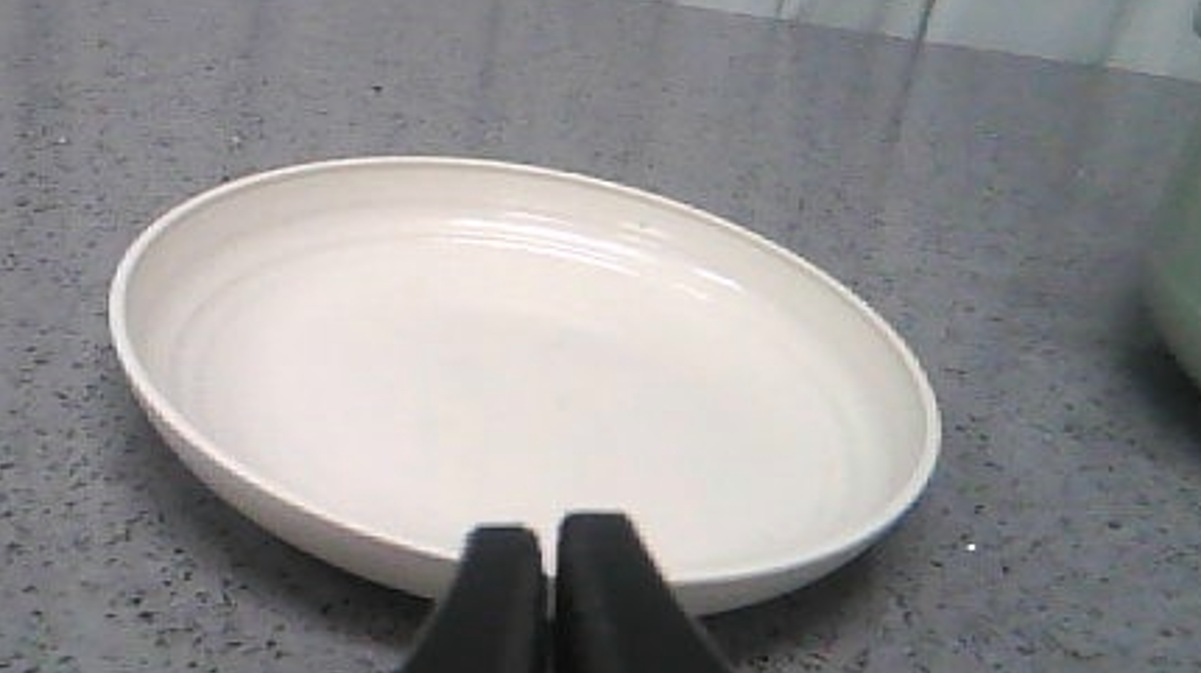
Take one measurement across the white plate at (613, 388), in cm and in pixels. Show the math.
Physical span ≈ 18.6 cm
Edge pixels: (118, 354), (940, 411)
Apparent span = √((940 − 118)² + (411 − 354)²) = 824 px
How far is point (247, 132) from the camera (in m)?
0.490
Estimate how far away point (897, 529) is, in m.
0.331
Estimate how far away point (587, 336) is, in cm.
37.5
